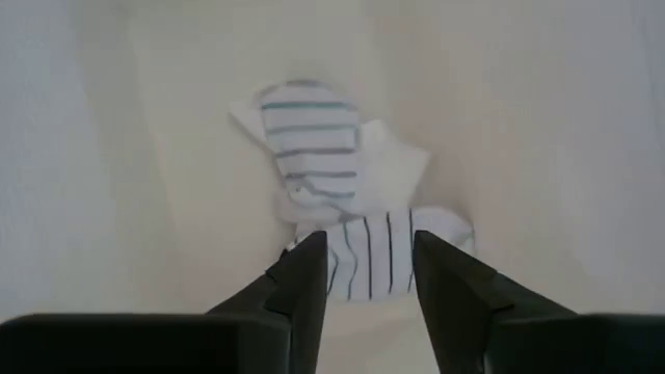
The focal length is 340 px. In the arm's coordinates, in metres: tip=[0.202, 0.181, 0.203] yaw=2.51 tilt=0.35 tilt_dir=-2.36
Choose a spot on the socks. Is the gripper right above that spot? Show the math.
Socks: at (338, 197)
Going straight down, the gripper lands at: (334, 205)
Gap right in the image: about 0.002 m
Gap up in the image: about 0.007 m
Image right, in the arm's axes = (cos(yaw), sin(yaw)) = (cos(2.51), sin(2.51)) = (-0.807, 0.590)
Image up, in the arm's axes = (-sin(yaw), cos(yaw)) = (-0.590, -0.807)
Move = gap right * image right + gap up * image up = 0.002 * (-0.807, 0.590) + 0.007 * (-0.590, -0.807) = (-0.006, -0.004) m
New position = tip + move = (0.202, 0.181) + (-0.006, -0.004) = (0.196, 0.177) m
Length of the move = sqrt((-0.006)^2 + (-0.004)^2) = 0.007 m
Lined up (within 0.02 m)? 0.007 < 0.02, so yes
